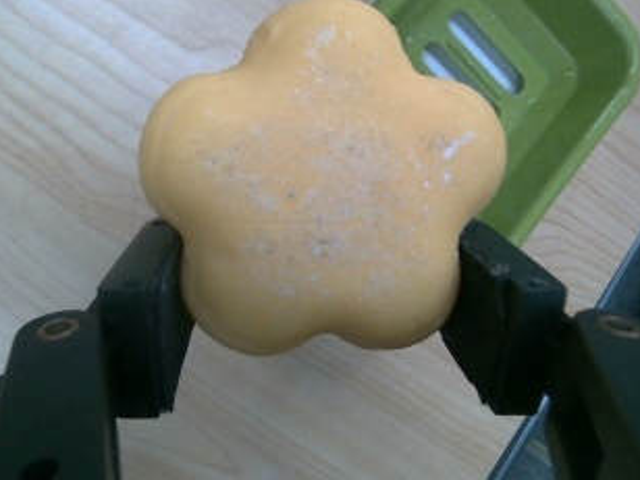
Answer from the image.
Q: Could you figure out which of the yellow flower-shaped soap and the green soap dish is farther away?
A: green soap dish
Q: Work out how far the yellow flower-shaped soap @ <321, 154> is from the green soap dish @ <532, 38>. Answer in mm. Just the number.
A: 160
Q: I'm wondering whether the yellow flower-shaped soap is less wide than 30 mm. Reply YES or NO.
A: NO
